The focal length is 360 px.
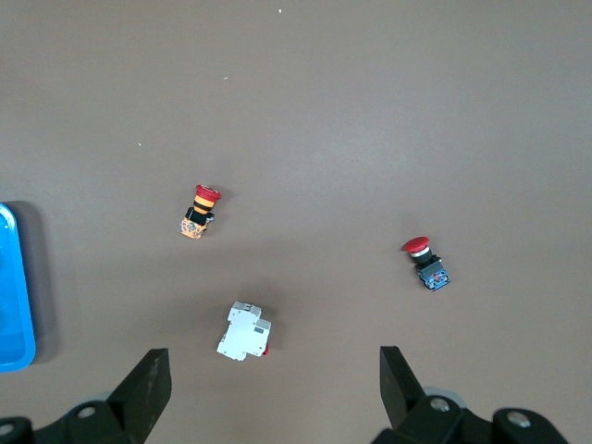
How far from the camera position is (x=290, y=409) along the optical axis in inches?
22.99

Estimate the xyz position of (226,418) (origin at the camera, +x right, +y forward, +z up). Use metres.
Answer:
(-0.118, 0.586, -0.322)

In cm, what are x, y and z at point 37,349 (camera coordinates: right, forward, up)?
(-42.5, 57.8, -20.5)

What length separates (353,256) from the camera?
56.1 centimetres

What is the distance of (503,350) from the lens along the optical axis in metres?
0.571

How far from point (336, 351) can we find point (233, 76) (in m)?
0.459

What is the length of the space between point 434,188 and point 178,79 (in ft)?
1.394

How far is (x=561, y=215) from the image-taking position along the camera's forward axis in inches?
21.67

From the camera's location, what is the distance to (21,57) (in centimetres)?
53.9

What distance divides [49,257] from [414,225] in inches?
22.81

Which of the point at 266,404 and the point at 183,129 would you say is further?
the point at 266,404

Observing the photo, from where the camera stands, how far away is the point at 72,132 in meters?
0.548

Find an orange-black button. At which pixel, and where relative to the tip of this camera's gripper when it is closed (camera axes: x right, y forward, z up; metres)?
[198, 212], offset (-0.136, 0.365, 0.076)

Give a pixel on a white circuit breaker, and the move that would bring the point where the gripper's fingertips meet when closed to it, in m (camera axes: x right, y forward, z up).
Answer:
(243, 331), offset (-0.070, 0.371, -0.102)

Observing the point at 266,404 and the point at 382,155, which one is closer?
the point at 382,155

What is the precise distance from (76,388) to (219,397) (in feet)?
0.777

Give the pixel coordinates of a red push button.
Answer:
(425, 263)

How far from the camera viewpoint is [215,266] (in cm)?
56.4

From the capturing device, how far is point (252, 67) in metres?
0.537
